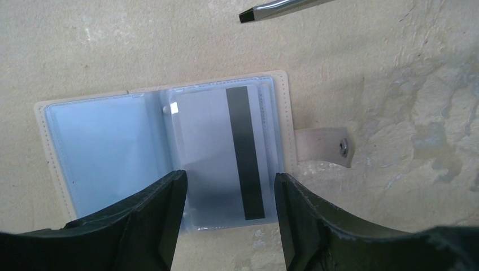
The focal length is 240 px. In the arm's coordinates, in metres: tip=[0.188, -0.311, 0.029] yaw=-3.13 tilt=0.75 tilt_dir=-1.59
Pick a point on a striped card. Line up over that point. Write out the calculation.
Striped card: at (214, 141)
Where the gripper would land: (230, 174)
Offset right in the image ≈ -0.010 m
Offset up in the image ≈ 0.021 m
Image right, in the arm's axes = (cos(yaw), sin(yaw)) = (cos(-3.13), sin(-3.13)) = (-1.000, -0.012)
Image up, in the arm's axes = (-sin(yaw), cos(yaw)) = (0.012, -1.000)
Move = offset right · image right + offset up · image up = -0.010 · (-1.000, -0.012) + 0.021 · (0.012, -1.000) = (0.010, -0.021) m
Target = tip + move = (0.188, -0.311) + (0.010, -0.021) = (0.198, -0.332) m
Distance to move = √(0.010² + (-0.021)²) = 0.023 m
Lined up before moving (within 0.02 m)? 0.023 ≥ 0.02, so no
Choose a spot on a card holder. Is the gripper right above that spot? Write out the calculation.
Card holder: at (96, 147)
Where the gripper would land: (230, 174)
Offset right in the image ≈ -0.082 m
Offset up in the image ≈ 0.018 m
Image right, in the arm's axes = (cos(yaw), sin(yaw)) = (cos(-3.13), sin(-3.13)) = (-1.000, -0.012)
Image up, in the arm's axes = (-sin(yaw), cos(yaw)) = (0.012, -1.000)
Move = offset right · image right + offset up · image up = -0.082 · (-1.000, -0.012) + 0.018 · (0.012, -1.000) = (0.082, -0.017) m
Target = tip + move = (0.188, -0.311) + (0.082, -0.017) = (0.270, -0.328) m
Distance to move = √(0.082² + (-0.017)²) = 0.084 m
Lined up (within 0.02 m)? 0.084 ≥ 0.02, so no
